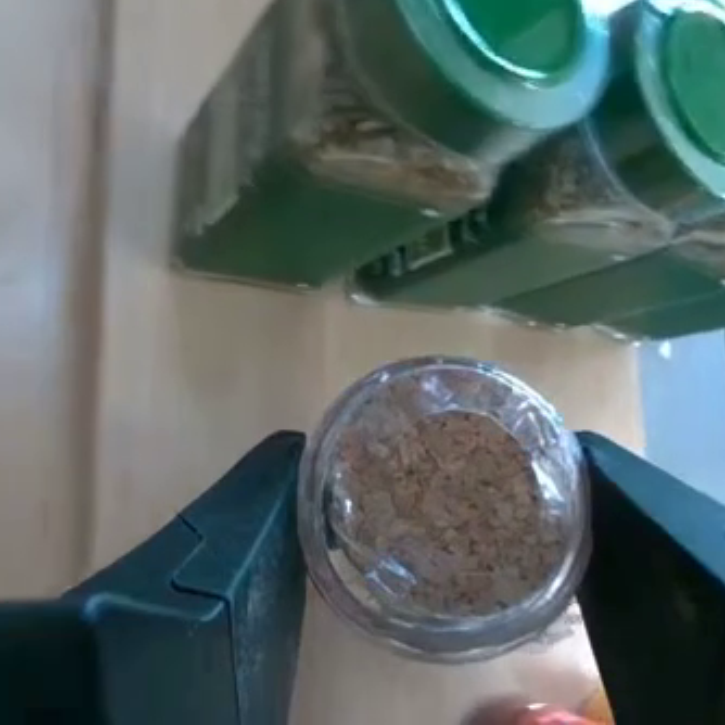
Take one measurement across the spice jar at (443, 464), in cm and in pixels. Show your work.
Actual size ≈ 3.6 cm
Endpoints: (443, 359), (443, 660)
Apparent size = 660 − 359 = 301 px
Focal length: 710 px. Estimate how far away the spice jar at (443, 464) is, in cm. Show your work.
Distance from the camera = focal length × actual size / apparent size = 710 × 3.6 / 301 = 8.5 cm
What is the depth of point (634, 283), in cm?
18.5
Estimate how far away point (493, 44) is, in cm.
9.8
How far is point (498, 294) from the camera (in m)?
0.196
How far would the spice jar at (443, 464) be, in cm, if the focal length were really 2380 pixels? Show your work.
Distance from the camera = focal length × actual size / apparent size = 2380 × 3.6 / 301 = 28.5 cm
